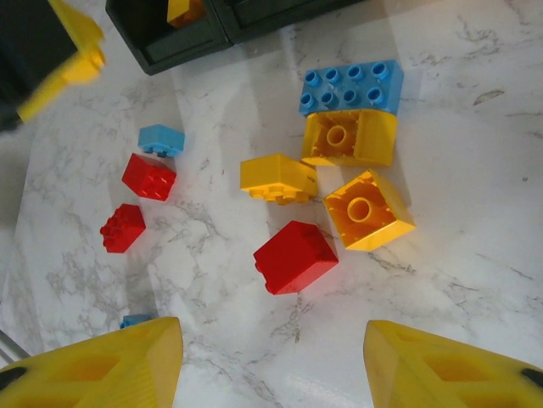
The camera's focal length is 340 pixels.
Which object is more distant from the gripper's fingertips, the yellow square brick at (274, 178) or the blue brick at (370, 85)? Format: JSON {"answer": "blue brick"}
Against the red cube at (297, 257), is the blue brick at (370, 85) down or up in the picture? Format: JSON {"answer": "up"}
Keeping the red cube at (297, 257) still, would the gripper need to go left to be in line with it? Format: JSON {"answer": false}
